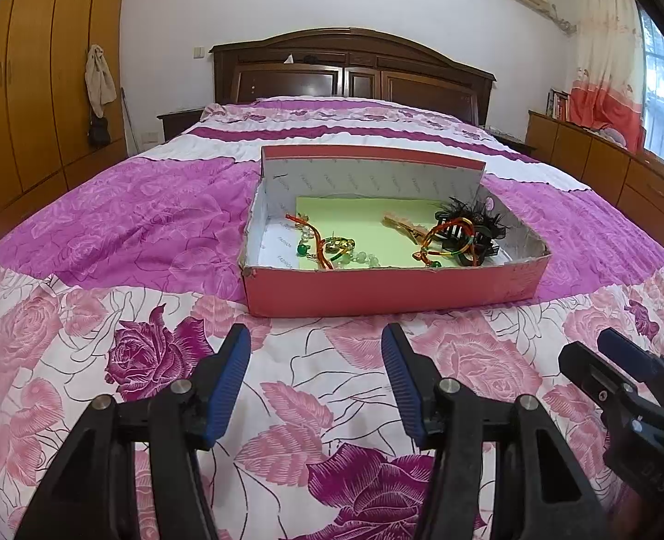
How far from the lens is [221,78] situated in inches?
60.73

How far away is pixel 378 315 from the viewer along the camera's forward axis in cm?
21.1

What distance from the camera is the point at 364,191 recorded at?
0.323 meters

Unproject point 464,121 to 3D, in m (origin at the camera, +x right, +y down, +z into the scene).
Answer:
(0.870, -0.941, 1.516)

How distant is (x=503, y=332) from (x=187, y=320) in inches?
9.70

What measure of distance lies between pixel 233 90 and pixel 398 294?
6.341 feet

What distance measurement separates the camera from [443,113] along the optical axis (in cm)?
164.6

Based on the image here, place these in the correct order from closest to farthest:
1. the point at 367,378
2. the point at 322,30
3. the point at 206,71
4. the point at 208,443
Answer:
the point at 208,443 → the point at 367,378 → the point at 322,30 → the point at 206,71

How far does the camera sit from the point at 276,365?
168 millimetres

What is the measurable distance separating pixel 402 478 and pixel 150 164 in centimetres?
64.1

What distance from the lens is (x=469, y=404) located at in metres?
0.067

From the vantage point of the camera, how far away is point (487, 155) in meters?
0.806

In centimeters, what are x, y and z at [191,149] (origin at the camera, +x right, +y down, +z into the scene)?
(-35.0, -30.1, 60.3)

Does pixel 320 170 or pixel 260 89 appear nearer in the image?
pixel 320 170

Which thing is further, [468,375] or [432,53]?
[432,53]

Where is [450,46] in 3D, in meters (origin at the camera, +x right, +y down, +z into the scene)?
(0.906, -1.614, 1.461)

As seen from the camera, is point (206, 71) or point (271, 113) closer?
point (271, 113)

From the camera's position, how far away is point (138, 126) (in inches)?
66.39

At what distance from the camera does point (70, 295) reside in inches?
7.16

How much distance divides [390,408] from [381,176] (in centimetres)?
24.8

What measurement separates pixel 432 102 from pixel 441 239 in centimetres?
183.0

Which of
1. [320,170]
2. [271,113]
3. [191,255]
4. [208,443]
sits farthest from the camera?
[271,113]

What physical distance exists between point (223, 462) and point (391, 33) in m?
2.225
